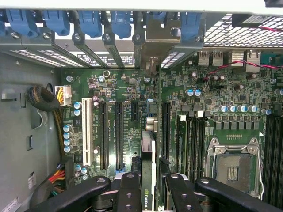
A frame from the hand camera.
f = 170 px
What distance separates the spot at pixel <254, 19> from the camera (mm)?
Maybe 90 millimetres.
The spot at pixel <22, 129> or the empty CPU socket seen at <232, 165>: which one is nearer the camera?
The spot at pixel <22, 129> is the nearer one.
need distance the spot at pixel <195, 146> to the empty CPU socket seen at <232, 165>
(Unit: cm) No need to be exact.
I'd say 6 centimetres.
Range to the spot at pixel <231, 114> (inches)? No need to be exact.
Somewhere near 9 inches.
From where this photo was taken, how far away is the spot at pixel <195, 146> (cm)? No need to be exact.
The depth is 23 centimetres.
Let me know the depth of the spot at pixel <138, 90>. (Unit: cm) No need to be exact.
It's roughly 23 centimetres from the lens.
